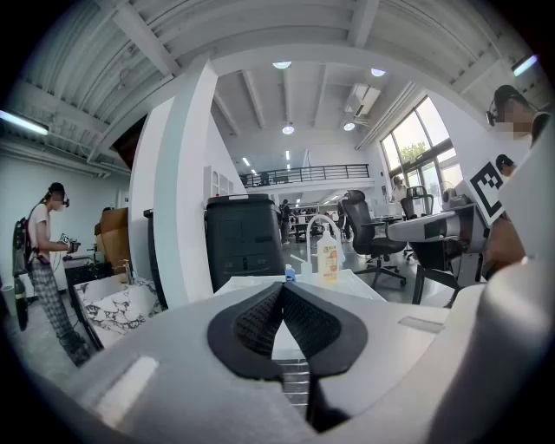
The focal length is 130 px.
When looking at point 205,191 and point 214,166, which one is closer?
point 205,191

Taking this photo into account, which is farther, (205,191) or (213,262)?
(205,191)

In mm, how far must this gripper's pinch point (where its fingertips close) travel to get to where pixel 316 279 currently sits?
578

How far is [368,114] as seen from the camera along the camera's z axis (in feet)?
12.822

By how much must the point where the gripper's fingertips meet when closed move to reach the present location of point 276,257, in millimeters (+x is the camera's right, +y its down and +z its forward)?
(-32, 232, 822)

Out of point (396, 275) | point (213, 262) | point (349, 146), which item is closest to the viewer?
point (213, 262)

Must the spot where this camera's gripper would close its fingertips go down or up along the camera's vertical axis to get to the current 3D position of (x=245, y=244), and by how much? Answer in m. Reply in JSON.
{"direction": "down", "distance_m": 0.133}

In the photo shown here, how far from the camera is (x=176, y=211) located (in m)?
0.572

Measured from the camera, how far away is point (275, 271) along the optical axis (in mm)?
915

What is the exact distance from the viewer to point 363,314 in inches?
2.00

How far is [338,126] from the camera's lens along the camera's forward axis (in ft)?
16.879

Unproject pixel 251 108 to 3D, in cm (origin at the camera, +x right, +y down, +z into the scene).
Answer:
(-116.4, -449.7, 438.9)

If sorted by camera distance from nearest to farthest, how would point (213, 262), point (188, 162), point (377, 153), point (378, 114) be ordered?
point (188, 162)
point (213, 262)
point (378, 114)
point (377, 153)

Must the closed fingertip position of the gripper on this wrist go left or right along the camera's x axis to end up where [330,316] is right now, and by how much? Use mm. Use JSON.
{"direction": "right", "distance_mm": 18}

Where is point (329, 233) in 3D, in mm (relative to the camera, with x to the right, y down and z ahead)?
(245, 77, 621)

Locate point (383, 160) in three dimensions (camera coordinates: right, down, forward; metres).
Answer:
(4.551, -2.508, 4.555)

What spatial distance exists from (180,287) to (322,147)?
6.762 meters

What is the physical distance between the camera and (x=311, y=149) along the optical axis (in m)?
5.640

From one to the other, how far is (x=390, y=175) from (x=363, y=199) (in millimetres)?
4923

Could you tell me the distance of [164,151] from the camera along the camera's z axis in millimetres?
598

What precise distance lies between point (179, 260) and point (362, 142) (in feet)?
23.700

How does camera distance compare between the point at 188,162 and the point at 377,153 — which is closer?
the point at 188,162

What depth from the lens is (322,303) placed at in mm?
67

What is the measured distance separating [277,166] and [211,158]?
4418mm

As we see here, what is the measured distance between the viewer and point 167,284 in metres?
0.566

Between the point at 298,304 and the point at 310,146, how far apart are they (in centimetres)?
664.9

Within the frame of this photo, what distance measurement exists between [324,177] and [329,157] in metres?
0.980
